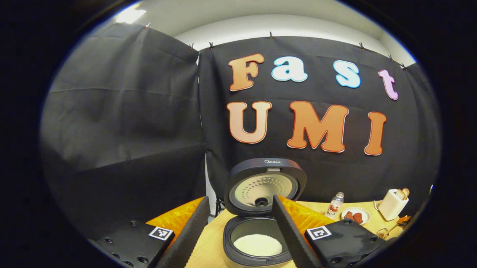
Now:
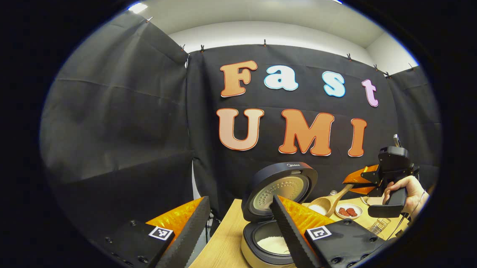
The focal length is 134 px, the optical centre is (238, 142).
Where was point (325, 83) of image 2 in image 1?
[337, 73]
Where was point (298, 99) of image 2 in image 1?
[308, 90]
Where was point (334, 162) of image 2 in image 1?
[347, 160]
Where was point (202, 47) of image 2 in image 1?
[211, 44]
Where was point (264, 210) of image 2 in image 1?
[250, 206]
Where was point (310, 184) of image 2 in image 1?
[299, 184]
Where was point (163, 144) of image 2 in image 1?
[175, 137]
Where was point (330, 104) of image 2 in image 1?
[343, 96]
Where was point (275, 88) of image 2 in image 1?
[284, 80]
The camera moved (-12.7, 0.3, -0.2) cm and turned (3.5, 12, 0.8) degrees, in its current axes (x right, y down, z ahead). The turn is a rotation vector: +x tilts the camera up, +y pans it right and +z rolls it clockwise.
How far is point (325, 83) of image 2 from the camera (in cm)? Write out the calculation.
In image 1: (337, 73)
Lens distortion: too large to triangulate
Depth by eye ≈ 71.3 cm
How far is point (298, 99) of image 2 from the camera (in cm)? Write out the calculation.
In image 1: (308, 90)
Lens distortion: too large to triangulate
Depth by eye ≈ 78.1 cm
